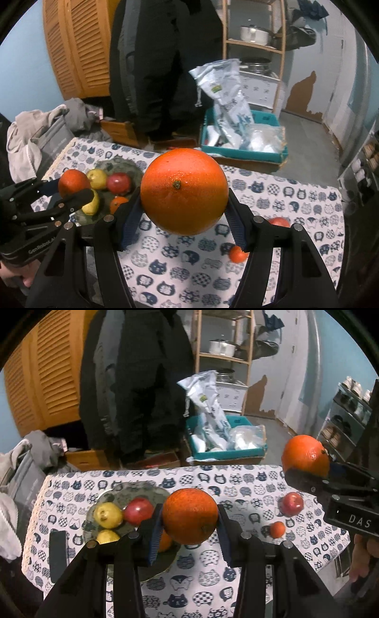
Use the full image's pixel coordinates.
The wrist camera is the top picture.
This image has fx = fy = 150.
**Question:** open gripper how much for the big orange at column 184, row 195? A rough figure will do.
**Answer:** 6 centimeters

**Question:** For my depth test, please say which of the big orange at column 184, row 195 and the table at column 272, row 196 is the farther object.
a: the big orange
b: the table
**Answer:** b: the table

